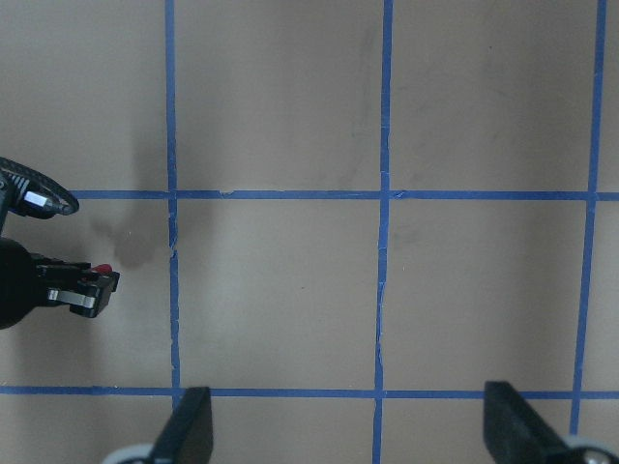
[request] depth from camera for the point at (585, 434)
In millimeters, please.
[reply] Around 543 mm.
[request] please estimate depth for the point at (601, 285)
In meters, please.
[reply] Maybe 0.523 m.
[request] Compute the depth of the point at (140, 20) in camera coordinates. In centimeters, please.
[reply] Roughly 49.7 cm.
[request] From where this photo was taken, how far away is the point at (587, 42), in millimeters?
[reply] 494 mm or so.
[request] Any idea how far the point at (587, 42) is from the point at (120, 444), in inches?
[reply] roughly 28.3 in
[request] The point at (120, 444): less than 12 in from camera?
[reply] No.
